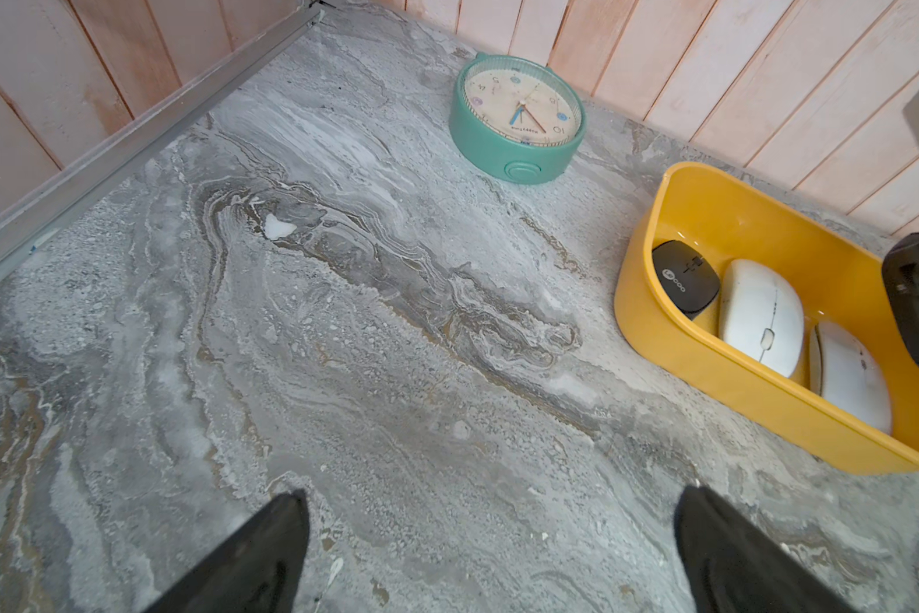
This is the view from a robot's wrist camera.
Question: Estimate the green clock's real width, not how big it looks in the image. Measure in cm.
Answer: 11.4

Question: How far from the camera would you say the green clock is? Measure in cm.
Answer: 34.2

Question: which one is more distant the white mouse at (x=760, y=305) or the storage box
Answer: storage box

